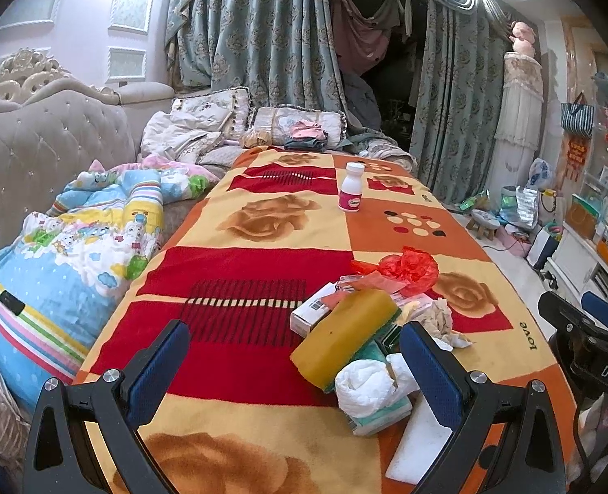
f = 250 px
closer to camera: the spot at (440, 194) or the spot at (225, 221)?
a: the spot at (440, 194)
b: the spot at (225, 221)
Answer: b: the spot at (225, 221)
Quick one: depth of the spot at (171, 434)?
a: 0.073 m
b: 0.150 m
c: 0.035 m
Answer: b: 0.150 m
Need the closer of the spot at (95, 298) and the spot at (208, 305) to the camera.
a: the spot at (95, 298)
b: the spot at (208, 305)
Answer: b: the spot at (208, 305)
Let me know the depth of the spot at (390, 88).
a: 1.161 m
b: 0.760 m
c: 2.707 m
d: 1.773 m
Answer: c: 2.707 m
Camera-to-spot at (276, 304) range?
a: 0.304 m
b: 0.481 m
c: 0.193 m
Answer: a: 0.304 m
Distance, the spot at (276, 304) to the spot at (208, 305)?
a: 0.302 m
b: 0.161 m
c: 0.086 m
Answer: c: 0.086 m
Q: distance between the spot at (95, 298) and the spot at (225, 221)?
a: 0.356 m
b: 0.778 m
c: 0.163 m
Answer: a: 0.356 m
